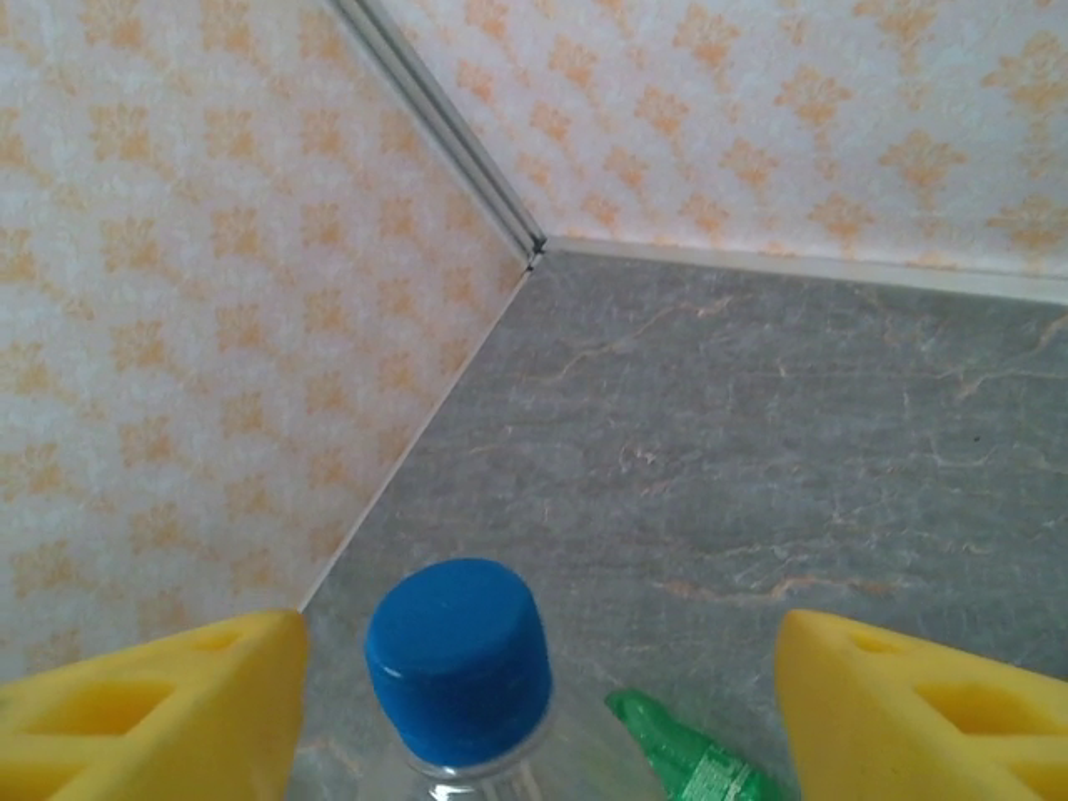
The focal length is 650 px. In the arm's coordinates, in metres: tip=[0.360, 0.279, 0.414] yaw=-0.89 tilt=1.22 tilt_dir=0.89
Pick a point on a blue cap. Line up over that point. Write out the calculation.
Blue cap: at (454, 648)
Where the gripper would land: below the picture
Offset right in the picture ≈ -0.021 m
Offset up in the picture ≈ 0.004 m
Picture right, in the arm's axes = (cos(yaw), sin(yaw)) = (cos(-0.89), sin(-0.89)) = (0.629, -0.777)
Picture up, in the arm's axes = (-sin(yaw), cos(yaw)) = (0.777, 0.629)
Move = offset right * picture right + offset up * picture up = -0.021 * (0.629, -0.777) + 0.004 * (0.777, 0.629) = (-0.010, 0.019) m
Goal = tip + move = (0.360, 0.279) + (-0.010, 0.019) = (0.350, 0.298) m
Distance to move = sqrt((-0.010)^2 + 0.019^2) = 0.021 m
Lined up already (within 0.02 m)? 0.021 >= 0.02, so no
